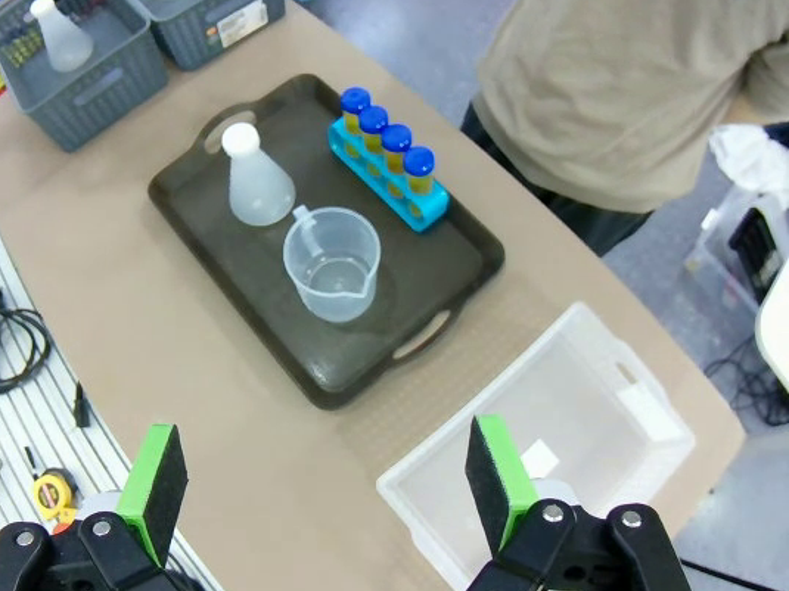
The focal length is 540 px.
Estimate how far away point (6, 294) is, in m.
0.827
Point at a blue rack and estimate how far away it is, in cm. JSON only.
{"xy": [416, 210], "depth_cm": 61.2}
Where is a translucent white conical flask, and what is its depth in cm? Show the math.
Location: (260, 184)
Edge pixels: (230, 177), (281, 170)
Size in pixels = √((281 − 230)² + (177 − 170)²) = 51 px
Physical size ≈ 6.1 cm
Distance from the camera = focal length × physical size ÷ size in pixels = 540 × 6.1 ÷ 51 = 64.6 cm
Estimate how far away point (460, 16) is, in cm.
197.1
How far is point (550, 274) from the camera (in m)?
0.615
